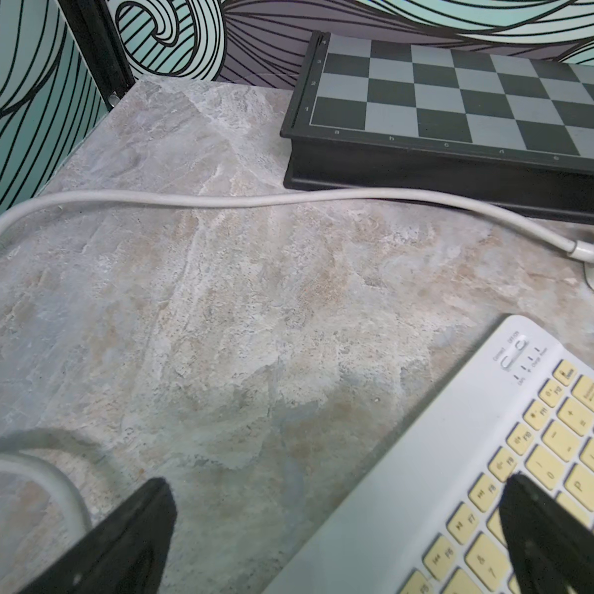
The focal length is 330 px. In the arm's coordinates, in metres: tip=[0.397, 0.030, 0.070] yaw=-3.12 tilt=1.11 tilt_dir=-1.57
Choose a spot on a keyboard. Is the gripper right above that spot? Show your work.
Keyboard: at (527, 413)
Where the gripper would land: (330, 518)
Error right in the image ≈ 0.106 m
Error up in the image ≈ 0.045 m
Image right, in the arm's axes = (cos(yaw), sin(yaw)) = (cos(-3.12), sin(-3.12)) = (-1.000, -0.022)
Image up, in the arm's axes = (-sin(yaw), cos(yaw)) = (0.022, -1.000)
Move = error right × image right + error up × image up = 0.106 × (-1.000, -0.022) + 0.045 × (0.022, -1.000) = (-0.105, -0.047) m
New position = tip + move = (0.397, 0.030) + (-0.105, -0.047) = (0.292, -0.017) m
Distance to move = √((-0.105)² + (-0.047)²) = 0.115 m
Lined up (within 0.02 m)? 0.115 ≥ 0.02, so no
